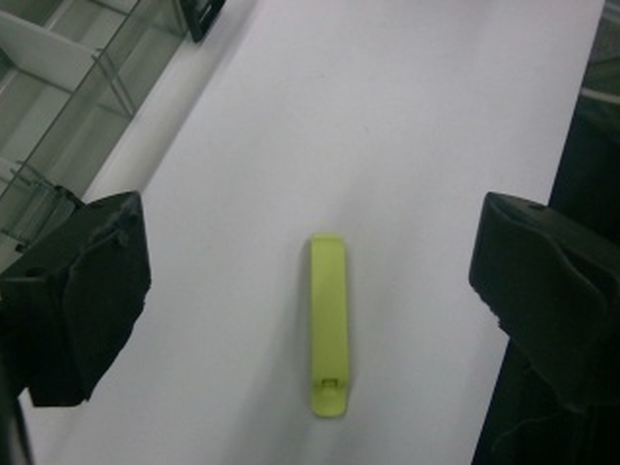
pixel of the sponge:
not found
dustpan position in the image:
no dustpan in this image
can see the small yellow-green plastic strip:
1
